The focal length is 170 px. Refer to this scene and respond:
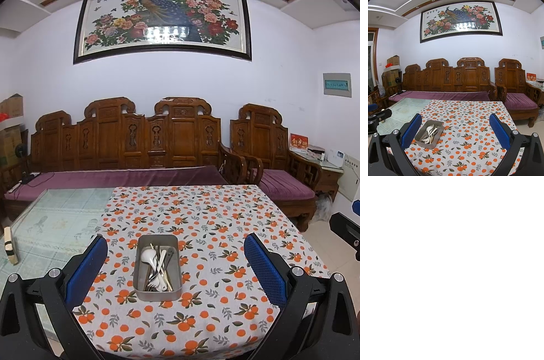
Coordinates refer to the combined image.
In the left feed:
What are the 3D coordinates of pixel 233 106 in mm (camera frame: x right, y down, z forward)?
(524, -725, 1502)

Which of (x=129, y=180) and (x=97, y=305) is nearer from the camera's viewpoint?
(x=97, y=305)

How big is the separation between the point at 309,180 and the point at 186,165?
118.2 centimetres

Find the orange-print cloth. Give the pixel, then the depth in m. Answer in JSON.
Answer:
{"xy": [204, 222], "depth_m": 0.661}

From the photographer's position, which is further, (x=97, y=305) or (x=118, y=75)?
(x=118, y=75)

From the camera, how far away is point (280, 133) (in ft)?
5.105

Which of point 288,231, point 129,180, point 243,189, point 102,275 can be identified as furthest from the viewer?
point 129,180

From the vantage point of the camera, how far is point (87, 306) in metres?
0.299

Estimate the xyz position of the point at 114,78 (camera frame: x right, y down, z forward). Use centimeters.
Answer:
(-62.0, -98.2, 133.0)

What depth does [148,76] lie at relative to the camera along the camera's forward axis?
53.51 inches

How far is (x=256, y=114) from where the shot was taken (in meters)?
1.503

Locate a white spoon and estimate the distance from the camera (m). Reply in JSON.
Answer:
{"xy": [147, 255], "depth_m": 0.461}

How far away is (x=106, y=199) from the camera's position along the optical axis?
2.628ft

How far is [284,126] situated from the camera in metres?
1.547

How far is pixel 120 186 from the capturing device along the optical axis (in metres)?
1.186

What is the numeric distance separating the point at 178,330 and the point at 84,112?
178.3 cm

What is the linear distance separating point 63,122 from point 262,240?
192.9 cm

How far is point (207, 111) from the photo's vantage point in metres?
1.489

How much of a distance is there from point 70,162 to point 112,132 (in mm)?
555
